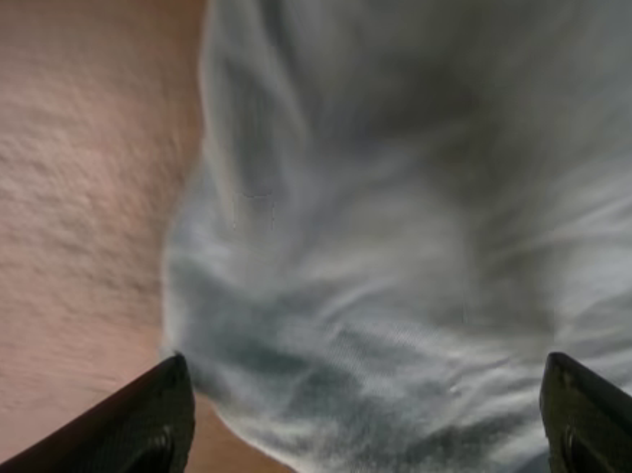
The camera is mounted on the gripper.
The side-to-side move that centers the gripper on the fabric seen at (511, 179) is 2.4 cm right.
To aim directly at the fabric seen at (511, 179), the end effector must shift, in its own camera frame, up.
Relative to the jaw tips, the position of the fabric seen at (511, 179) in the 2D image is higher.
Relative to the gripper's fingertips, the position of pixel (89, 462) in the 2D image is lower.
